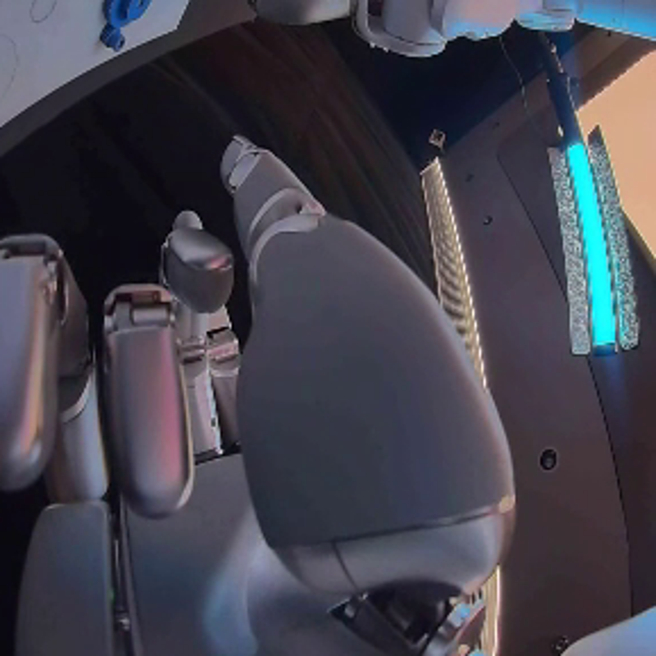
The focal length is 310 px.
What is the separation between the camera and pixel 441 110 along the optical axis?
2.71 metres

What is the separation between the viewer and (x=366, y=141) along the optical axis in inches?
77.01

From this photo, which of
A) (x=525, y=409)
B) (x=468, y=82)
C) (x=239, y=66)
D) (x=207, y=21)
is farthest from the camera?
(x=468, y=82)

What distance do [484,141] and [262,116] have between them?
2.43 meters

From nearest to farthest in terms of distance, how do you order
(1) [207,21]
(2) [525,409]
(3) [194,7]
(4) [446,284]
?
(3) [194,7]
(1) [207,21]
(2) [525,409]
(4) [446,284]

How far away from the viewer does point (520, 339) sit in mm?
1485

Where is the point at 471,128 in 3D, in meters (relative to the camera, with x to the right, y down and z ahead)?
(1.551, -1.583, 2.762)

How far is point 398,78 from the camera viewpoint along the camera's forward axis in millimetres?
2587

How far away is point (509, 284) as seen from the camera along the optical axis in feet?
5.52

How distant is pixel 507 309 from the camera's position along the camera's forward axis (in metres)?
1.62

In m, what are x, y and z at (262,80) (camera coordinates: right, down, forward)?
(-0.245, -0.798, 1.048)

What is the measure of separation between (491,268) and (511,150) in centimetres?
101.3

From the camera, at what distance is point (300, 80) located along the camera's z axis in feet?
4.60

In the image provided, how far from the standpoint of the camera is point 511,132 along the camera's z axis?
224.1cm

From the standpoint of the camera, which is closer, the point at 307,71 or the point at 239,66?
the point at 239,66

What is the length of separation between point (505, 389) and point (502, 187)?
1321mm

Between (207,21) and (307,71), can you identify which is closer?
(207,21)

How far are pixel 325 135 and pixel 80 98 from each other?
1300 millimetres

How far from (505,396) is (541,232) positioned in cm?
86.9

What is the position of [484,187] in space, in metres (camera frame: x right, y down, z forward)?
(1.294, -0.855, 2.229)

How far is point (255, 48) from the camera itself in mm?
1107

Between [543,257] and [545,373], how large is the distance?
58.7 cm

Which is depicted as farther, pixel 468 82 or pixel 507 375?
pixel 468 82
